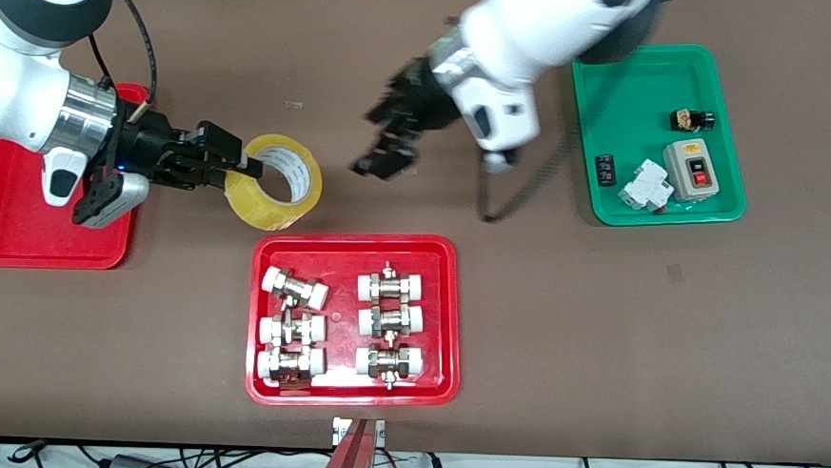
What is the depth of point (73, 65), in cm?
117.4
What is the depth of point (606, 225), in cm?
106.2
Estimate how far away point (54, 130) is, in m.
0.596
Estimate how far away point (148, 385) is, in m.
0.991
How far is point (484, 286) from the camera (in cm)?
104.2
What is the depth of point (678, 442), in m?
0.964
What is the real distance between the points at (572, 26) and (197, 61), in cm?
84.7
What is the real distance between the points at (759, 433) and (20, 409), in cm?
115.6
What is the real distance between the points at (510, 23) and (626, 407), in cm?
74.1
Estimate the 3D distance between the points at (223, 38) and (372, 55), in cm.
28.9
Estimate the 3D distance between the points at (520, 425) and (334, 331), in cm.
32.5
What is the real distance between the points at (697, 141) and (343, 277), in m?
0.656
